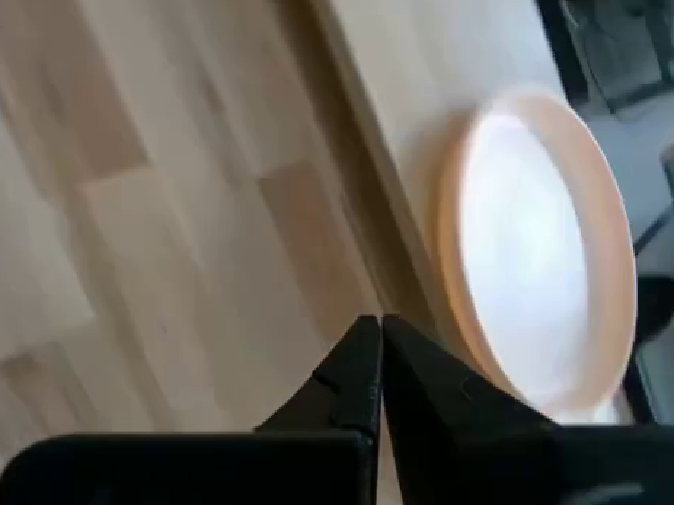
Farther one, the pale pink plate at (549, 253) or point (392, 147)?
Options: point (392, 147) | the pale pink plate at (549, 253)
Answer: the pale pink plate at (549, 253)
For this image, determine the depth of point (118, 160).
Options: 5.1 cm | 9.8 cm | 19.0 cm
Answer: 19.0 cm
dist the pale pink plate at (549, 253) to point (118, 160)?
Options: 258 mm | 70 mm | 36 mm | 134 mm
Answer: 258 mm
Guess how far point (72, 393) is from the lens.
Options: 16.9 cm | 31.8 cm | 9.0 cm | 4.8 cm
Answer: 16.9 cm
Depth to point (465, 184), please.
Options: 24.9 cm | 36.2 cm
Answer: 24.9 cm
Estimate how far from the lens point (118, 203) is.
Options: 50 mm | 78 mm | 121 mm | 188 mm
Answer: 188 mm
